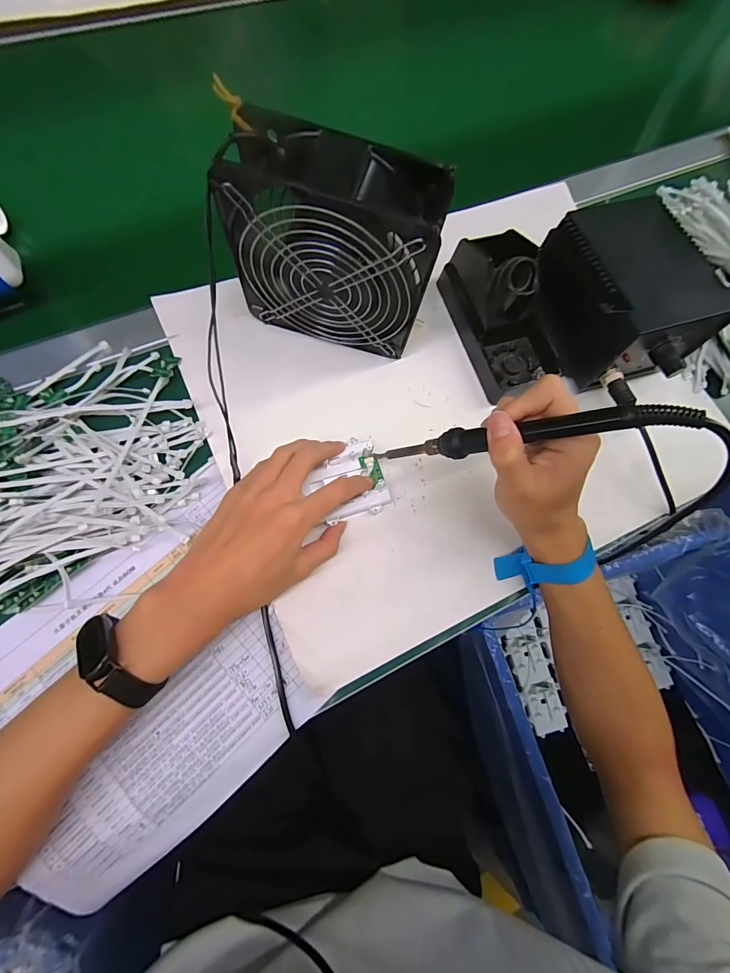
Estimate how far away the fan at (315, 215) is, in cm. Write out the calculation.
Opposite edges: (207, 173), (440, 247)
True size across the view ≈ 19.9 cm
Size in pixels = √((440 - 207)² + (247 - 173)²) = 244 px
Focal length ≈ 380 px
Distance = focal length · true size / size in pixels = 380 · 19.9 / 244 = 31.0 cm
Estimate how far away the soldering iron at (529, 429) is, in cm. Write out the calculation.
Opposite edges: (376, 453), (701, 410)
True size across the view ≈ 21.8 cm
Size in pixels = √((701 - 376)² + (453 - 410)²) = 328 px
Distance = focal length · true size / size in pixels = 380 · 21.8 / 328 = 25.3 cm
